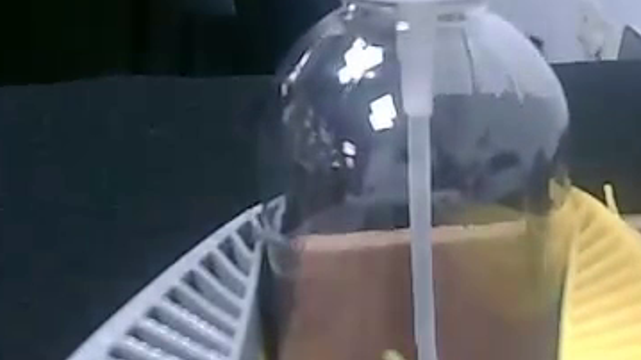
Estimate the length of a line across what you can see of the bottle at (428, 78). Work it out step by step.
True span ≈ 3.7 cm
Edge pixels: (280, 77), (558, 80)
Span in pixels = √((558 - 280)² + (80 - 77)²) = 278 px
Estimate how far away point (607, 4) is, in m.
1.562
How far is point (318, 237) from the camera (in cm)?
10.0
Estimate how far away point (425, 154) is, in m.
0.096
